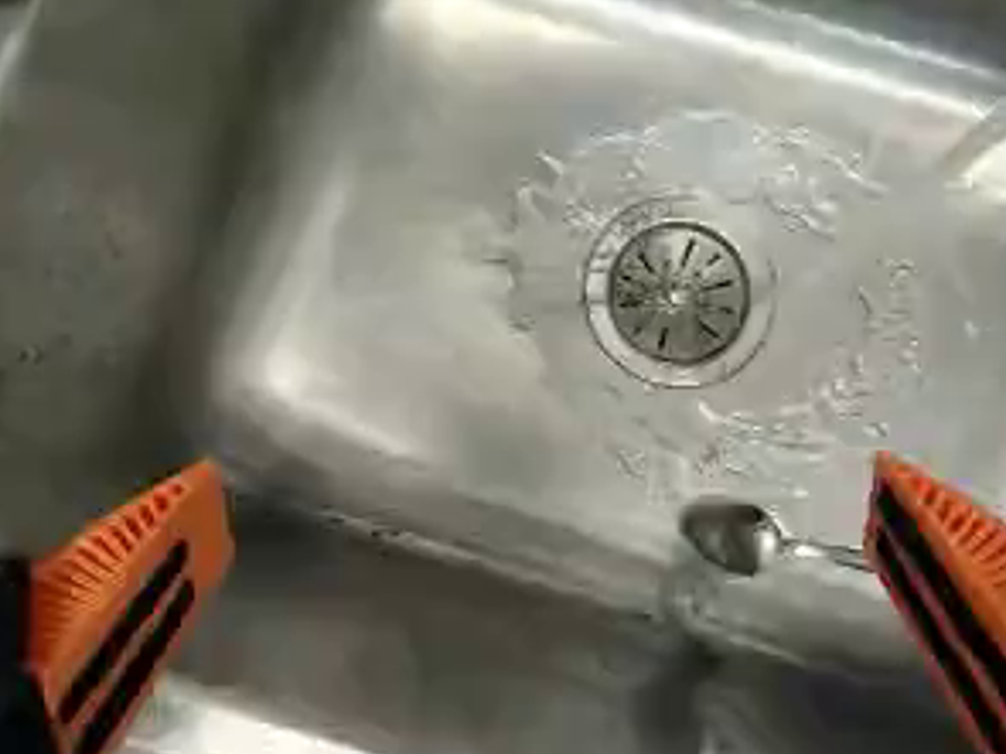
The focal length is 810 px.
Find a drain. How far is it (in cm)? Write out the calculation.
Position in the image: (680, 291)
Edge pixels: (678, 199), (678, 383)
Size in pixels = 383 - 199 = 184 px
True size: about 11.0 cm
Distance from the camera = focal length * true size / size in pixels = 810 * 11.0 / 184 = 48.4 cm
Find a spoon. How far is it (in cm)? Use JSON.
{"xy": [724, 530], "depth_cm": 46.3}
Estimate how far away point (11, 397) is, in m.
0.30
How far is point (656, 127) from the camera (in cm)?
49.1
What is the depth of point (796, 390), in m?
0.48
